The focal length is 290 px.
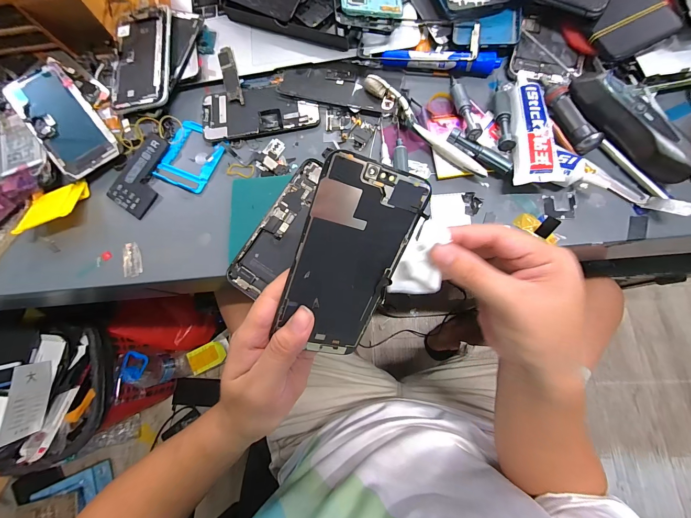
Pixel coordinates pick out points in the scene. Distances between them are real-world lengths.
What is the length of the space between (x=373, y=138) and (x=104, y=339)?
2.697 feet

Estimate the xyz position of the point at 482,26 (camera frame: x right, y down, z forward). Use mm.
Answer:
(165, -280, 353)

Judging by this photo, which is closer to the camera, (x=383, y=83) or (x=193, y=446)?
(x=193, y=446)

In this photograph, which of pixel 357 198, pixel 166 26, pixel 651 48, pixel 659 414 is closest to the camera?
pixel 357 198

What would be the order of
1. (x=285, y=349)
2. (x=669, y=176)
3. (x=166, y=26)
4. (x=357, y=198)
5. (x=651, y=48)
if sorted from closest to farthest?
(x=357, y=198) → (x=285, y=349) → (x=669, y=176) → (x=651, y=48) → (x=166, y=26)

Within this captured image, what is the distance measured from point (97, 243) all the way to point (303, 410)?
14.71 inches

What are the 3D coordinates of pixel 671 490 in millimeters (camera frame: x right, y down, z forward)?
(900, 639, 810)

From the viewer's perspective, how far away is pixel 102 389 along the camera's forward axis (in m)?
0.68

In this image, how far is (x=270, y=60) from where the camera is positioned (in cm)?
37.6

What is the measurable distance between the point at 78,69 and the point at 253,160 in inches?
10.84

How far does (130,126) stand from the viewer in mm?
368

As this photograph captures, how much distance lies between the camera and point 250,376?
21.1 centimetres

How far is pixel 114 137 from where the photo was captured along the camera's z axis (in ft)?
1.20

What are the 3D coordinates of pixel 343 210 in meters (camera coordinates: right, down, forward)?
(-0.001, -0.032, 0.191)

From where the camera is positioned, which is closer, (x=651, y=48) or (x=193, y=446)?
(x=193, y=446)

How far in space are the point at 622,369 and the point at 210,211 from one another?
4.048 feet

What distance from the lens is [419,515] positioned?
280mm

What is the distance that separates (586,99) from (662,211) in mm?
137

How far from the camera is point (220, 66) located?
0.38 metres

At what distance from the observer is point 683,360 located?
89.4cm

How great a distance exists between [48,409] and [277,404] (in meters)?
0.76

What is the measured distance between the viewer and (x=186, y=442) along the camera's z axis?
262 millimetres
